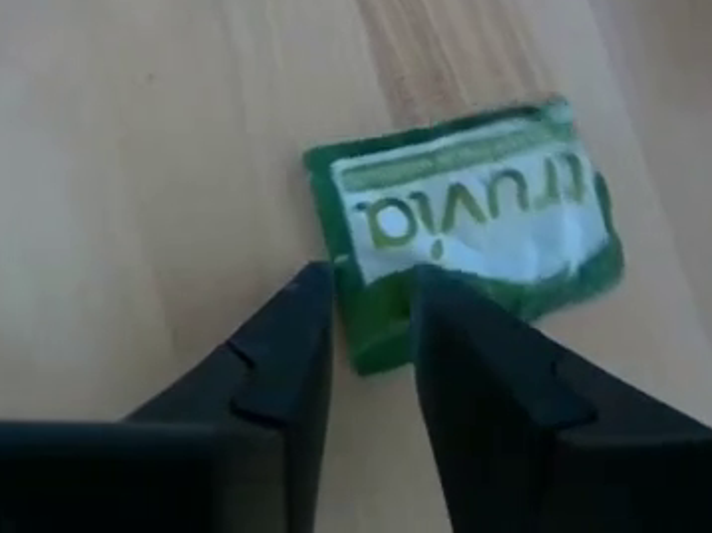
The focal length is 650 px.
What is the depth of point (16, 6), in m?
0.092
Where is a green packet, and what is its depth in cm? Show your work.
Pixel: (470, 195)
Edge pixels: (332, 263), (609, 199)
Apparent span = √((609 - 332)² + (263 - 199)²) = 284 px
Actual span ≈ 4.2 cm
Distance = focal length · actual span / apparent span = 650 · 4.2 / 284 = 9.6 cm
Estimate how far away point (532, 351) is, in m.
0.073
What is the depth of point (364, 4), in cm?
9.7
